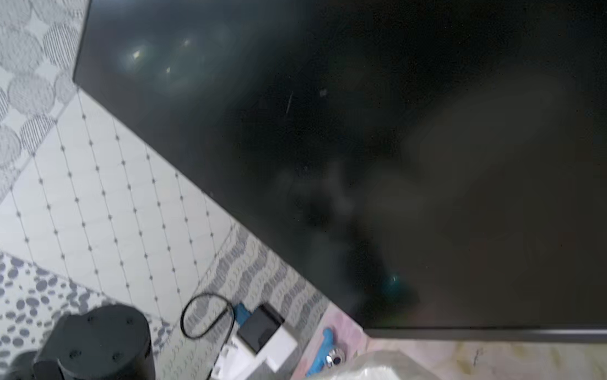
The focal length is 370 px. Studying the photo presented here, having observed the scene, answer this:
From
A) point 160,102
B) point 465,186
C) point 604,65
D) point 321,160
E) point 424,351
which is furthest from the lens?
point 424,351

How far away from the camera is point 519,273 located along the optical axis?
0.229 meters

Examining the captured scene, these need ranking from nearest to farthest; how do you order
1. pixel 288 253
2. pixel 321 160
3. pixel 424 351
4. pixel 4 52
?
1. pixel 321 160
2. pixel 288 253
3. pixel 424 351
4. pixel 4 52

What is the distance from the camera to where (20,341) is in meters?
0.648

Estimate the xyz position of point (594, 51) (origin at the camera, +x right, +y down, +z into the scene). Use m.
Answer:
(0.106, -0.047, 0.130)

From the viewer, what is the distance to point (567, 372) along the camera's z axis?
0.400 meters

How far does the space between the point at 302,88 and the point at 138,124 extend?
0.546ft

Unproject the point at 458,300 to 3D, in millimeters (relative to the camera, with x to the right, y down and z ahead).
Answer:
(123, 81, 283)

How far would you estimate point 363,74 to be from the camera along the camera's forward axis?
18.0 centimetres

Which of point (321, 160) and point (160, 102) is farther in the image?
point (160, 102)

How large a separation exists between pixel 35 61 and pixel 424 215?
0.672 meters

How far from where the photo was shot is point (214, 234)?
766mm

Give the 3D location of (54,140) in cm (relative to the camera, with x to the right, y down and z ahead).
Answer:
(-41.3, -7.5, 64.4)

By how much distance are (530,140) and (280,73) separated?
5.04 inches

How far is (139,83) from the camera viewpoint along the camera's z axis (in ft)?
0.873

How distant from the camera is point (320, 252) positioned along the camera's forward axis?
1.062ft

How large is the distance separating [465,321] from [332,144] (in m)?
0.190

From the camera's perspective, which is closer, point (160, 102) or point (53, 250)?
point (160, 102)

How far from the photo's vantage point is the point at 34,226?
0.643 meters

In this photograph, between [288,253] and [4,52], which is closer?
[288,253]

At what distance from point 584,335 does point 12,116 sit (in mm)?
782

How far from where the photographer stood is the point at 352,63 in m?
0.179

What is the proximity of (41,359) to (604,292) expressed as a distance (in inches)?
14.10
